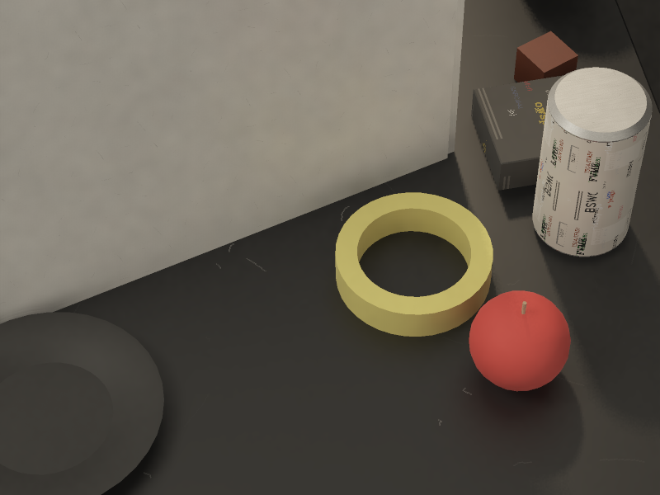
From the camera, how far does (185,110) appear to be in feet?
3.18

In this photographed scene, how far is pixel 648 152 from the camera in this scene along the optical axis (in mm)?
1133

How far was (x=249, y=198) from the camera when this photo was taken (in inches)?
41.74

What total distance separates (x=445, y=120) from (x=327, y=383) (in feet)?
0.70

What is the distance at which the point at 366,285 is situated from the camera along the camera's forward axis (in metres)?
1.03

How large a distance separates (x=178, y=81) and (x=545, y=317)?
267mm

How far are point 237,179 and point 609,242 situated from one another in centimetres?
25.4

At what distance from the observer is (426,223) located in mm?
1080

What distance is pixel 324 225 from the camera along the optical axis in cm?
109.3

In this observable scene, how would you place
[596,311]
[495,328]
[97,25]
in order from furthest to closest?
[596,311]
[495,328]
[97,25]

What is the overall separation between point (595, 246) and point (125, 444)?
0.34 m

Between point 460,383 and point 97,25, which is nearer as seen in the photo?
point 97,25

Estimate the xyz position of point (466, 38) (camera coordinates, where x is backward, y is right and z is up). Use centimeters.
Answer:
(-121.1, 10.5, 16.1)

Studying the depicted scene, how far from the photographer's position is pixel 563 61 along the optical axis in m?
1.15

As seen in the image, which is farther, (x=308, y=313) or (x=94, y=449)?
(x=308, y=313)

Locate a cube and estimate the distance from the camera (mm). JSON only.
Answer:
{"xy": [544, 58], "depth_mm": 1150}

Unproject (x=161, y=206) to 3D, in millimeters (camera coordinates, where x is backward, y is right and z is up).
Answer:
(-1024, -110, 27)

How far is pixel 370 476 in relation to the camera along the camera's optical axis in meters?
0.96
